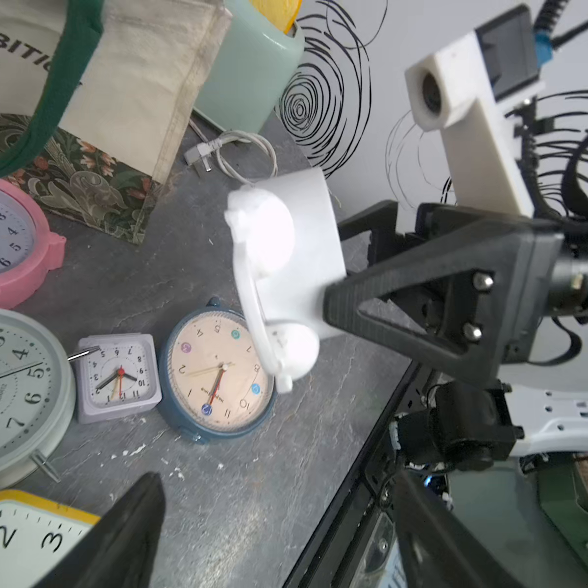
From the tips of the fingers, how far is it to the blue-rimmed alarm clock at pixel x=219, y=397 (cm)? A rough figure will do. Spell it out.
Twenty-three centimetres

